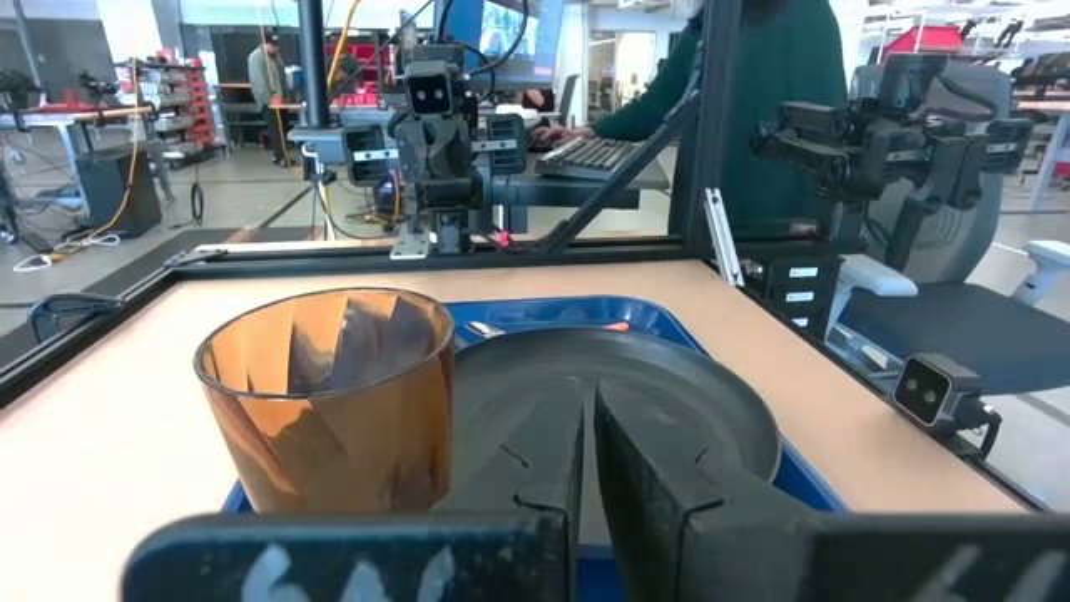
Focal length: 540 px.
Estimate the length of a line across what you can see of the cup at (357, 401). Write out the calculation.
Real size ~ 8.2 cm
Endpoints: (209, 401), (450, 401)
Size in pixels = 450 - 209 = 241 px
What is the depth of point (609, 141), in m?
1.309
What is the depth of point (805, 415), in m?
0.458
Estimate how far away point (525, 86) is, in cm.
139.4
